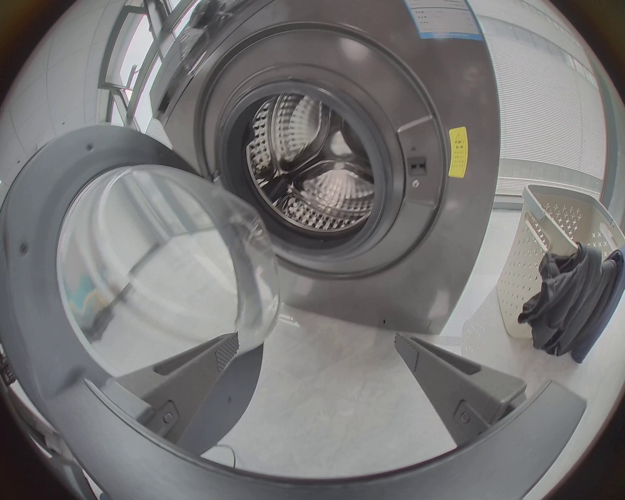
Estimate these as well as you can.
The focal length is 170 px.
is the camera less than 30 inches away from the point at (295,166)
Yes
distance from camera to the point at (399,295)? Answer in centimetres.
Approximately 31.8 centimetres
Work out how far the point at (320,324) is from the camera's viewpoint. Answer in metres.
Approximately 0.564 metres
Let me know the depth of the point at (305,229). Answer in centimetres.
Approximately 40.9 centimetres
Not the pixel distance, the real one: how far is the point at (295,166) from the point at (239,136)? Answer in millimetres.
Approximately 335 millimetres
